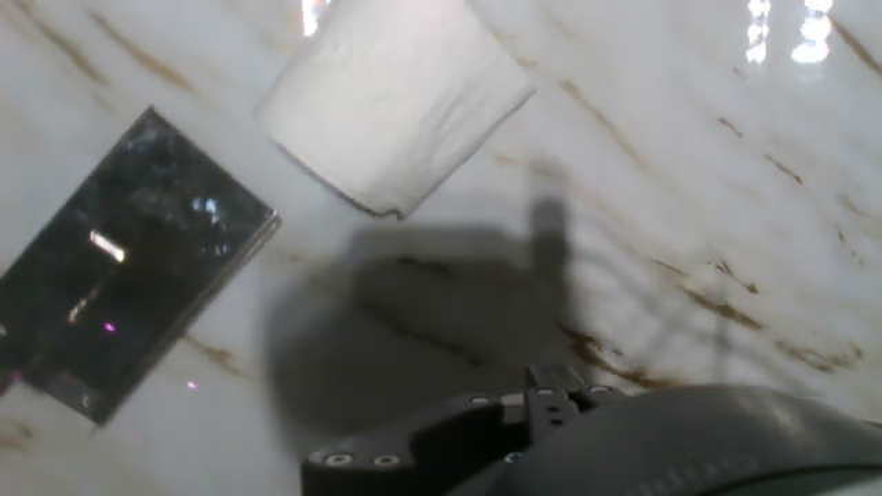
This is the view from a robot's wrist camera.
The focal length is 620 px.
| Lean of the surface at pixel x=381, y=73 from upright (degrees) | 88 degrees |
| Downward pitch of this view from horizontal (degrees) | 77 degrees |
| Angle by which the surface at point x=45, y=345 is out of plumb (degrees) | 88 degrees |
